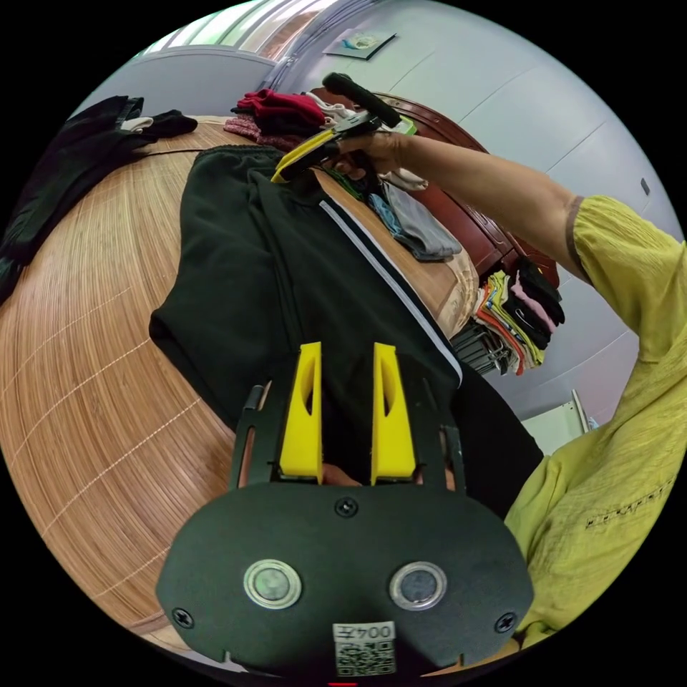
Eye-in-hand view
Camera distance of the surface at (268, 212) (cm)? around 22.1 centimetres
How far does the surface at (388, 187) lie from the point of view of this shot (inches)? around 24.4 inches
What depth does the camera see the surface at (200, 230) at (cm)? around 18.3 centimetres
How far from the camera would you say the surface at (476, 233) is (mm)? around 884 millimetres
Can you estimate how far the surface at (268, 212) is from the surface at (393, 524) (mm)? around 314 millimetres
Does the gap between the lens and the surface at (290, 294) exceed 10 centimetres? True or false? true
